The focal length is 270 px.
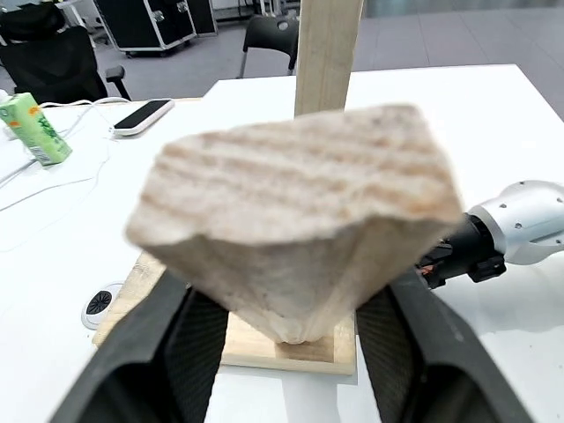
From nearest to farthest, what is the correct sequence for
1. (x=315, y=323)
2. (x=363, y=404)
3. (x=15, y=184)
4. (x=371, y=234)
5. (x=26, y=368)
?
(x=371, y=234), (x=315, y=323), (x=363, y=404), (x=26, y=368), (x=15, y=184)

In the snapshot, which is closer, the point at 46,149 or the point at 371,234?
the point at 371,234

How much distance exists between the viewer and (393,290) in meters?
0.064

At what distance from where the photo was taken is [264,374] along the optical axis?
8.77 inches

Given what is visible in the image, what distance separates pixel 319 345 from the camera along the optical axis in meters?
0.209

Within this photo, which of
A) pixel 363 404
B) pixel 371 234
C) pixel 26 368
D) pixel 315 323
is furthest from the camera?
pixel 26 368

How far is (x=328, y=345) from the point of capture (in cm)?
20.9

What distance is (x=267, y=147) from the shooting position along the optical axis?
0.050 m

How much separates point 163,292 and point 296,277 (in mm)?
34

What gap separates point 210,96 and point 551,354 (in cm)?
72.9

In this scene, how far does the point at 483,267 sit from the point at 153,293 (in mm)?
228

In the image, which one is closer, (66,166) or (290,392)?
(290,392)

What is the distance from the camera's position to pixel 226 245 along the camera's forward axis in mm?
45

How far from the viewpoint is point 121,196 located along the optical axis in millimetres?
424

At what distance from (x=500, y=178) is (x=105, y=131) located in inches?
29.00

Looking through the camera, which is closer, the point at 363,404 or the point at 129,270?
the point at 363,404

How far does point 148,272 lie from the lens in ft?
0.948

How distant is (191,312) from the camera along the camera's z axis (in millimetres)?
62

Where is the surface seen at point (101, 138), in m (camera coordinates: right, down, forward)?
(-0.398, -0.196, 0.574)

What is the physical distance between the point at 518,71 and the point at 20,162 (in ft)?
3.400

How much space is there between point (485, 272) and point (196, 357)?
0.723 feet

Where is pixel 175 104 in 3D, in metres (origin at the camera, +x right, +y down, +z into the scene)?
(-0.270, -0.305, 0.648)

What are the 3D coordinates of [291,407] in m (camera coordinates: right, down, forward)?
(0.003, 0.136, 0.206)
